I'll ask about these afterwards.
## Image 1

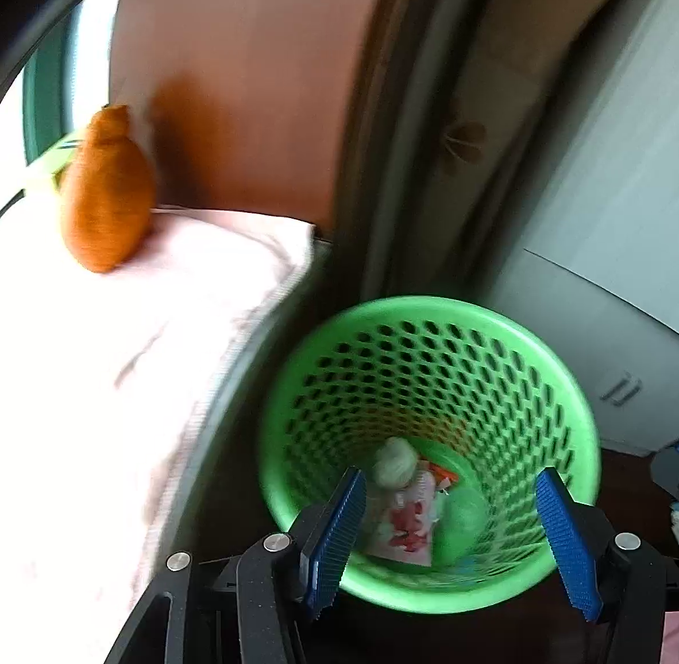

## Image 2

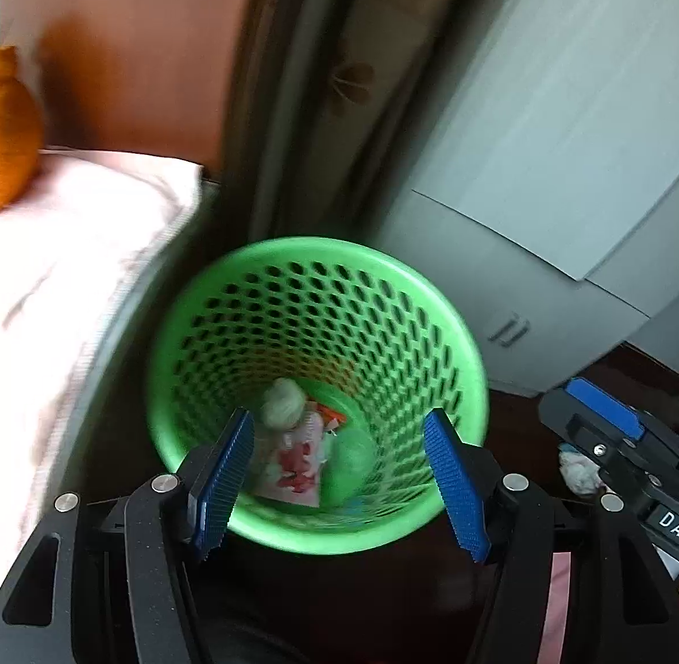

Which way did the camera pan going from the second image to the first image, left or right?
left
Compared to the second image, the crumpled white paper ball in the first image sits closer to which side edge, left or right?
right
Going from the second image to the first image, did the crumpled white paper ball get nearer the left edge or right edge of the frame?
right edge
